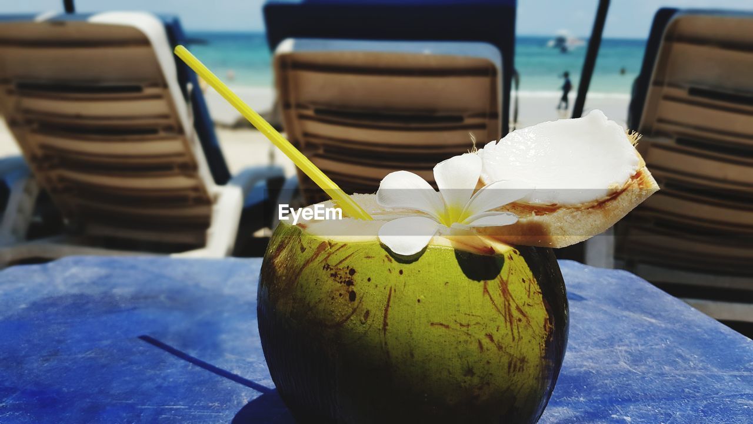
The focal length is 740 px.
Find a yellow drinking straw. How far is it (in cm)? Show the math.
Position in the image: (276, 137)
Endpoints: (176, 47), (370, 219)
Apparent size = √((370 − 176)² + (219 − 47)²) = 259 px
True size ≈ 13.3 cm
Depth = focal length × true size / apparent size = 740 × 13.3 / 259 = 38.0 cm
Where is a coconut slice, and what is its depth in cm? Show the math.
Position in the image: (567, 179)
Endpoints: (482, 184), (645, 164)
Apparent size = √((645 − 482)² + (184 − 164)²) = 164 px
True size ≈ 8.0 cm
Depth = focal length × true size / apparent size = 740 × 8.0 / 164 = 36.1 cm
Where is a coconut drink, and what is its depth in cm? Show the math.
Position in the image: (444, 281)
Endpoints: (279, 390), (640, 158)
Apparent size = √((640 − 279)² + (390 − 158)²) = 429 px
True size ≈ 20.7 cm
Depth = focal length × true size / apparent size = 740 × 20.7 / 429 = 35.7 cm
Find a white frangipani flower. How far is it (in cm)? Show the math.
Position in the image: (444, 203)
Endpoints: (381, 227), (530, 186)
Apparent size = √((530 − 381)² + (227 − 186)²) = 155 px
True size ≈ 7.6 cm
Depth = focal length × true size / apparent size = 740 × 7.6 / 155 = 36.3 cm
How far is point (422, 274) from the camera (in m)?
0.349
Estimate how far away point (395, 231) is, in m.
0.354
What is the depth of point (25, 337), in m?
0.540
